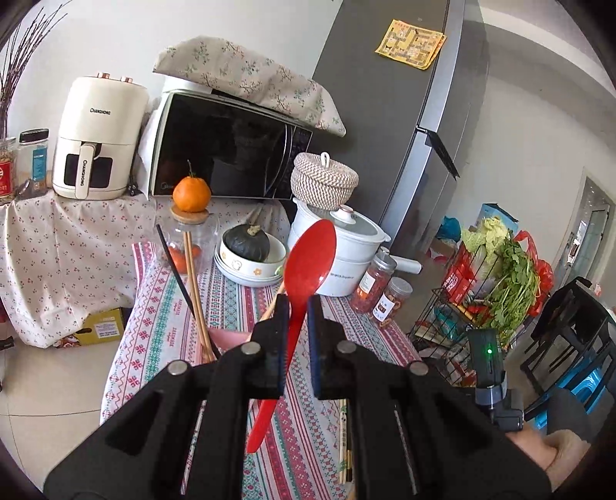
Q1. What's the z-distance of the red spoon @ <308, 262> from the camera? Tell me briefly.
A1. It's roughly 147 millimeters from the lens.

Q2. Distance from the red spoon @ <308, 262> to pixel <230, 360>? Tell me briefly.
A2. 87 millimeters

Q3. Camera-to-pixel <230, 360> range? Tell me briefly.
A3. 69 millimeters, roughly.

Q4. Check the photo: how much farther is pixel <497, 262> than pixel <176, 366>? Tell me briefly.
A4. Pixel <497, 262> is 337 millimeters farther back.

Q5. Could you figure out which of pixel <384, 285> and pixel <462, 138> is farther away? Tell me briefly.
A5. Pixel <462, 138>.

